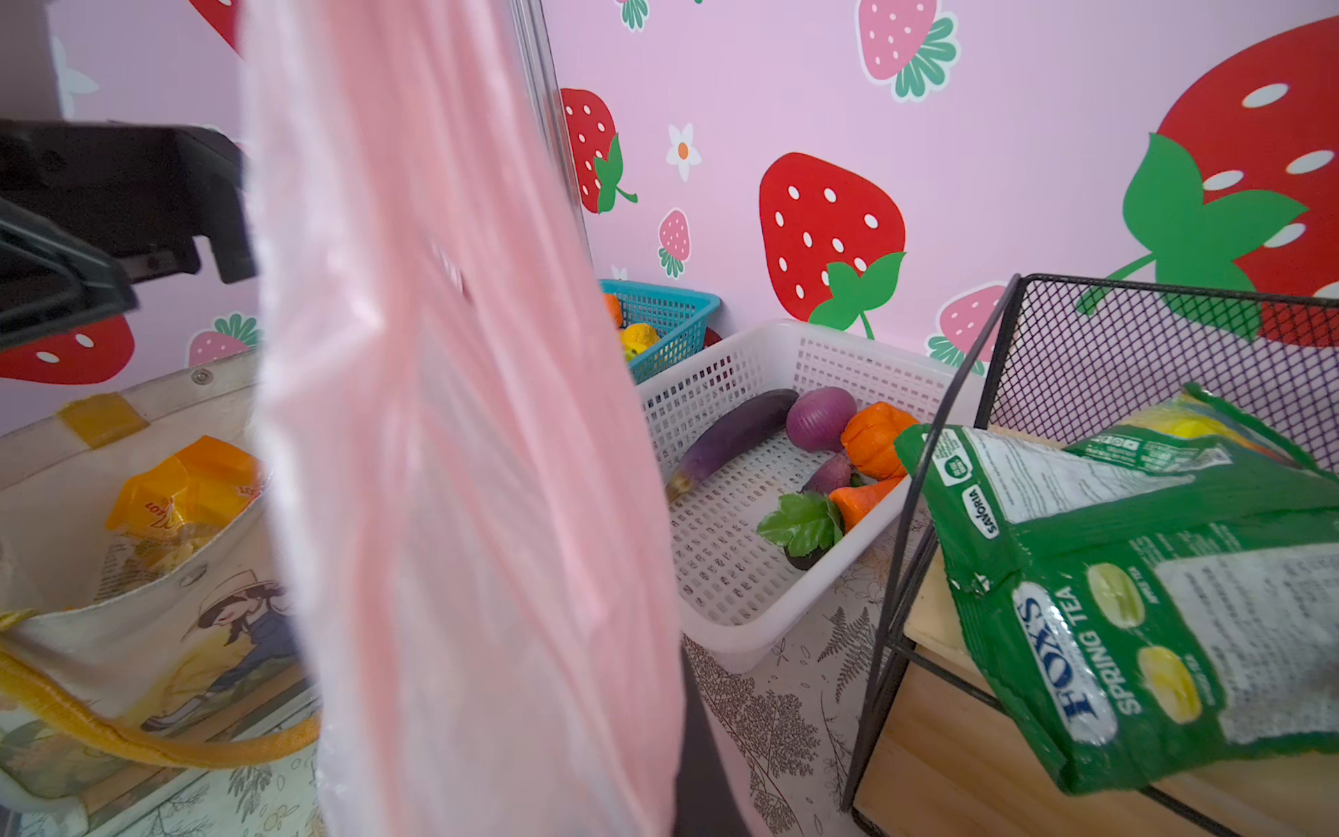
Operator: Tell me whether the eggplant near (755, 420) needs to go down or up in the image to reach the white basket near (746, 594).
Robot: Down.
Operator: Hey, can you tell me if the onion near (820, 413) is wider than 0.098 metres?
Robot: No.
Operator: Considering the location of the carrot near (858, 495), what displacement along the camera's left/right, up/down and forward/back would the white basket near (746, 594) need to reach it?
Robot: Right by 0.087 metres / up by 0.079 metres / back by 0.014 metres.
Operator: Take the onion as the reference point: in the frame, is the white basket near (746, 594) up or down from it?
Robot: Down.
